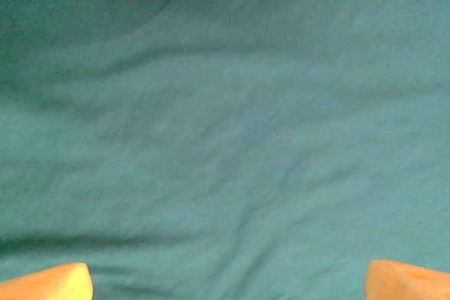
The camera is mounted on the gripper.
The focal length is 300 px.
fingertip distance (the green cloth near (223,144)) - 4.7 inches
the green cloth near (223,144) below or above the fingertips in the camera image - above
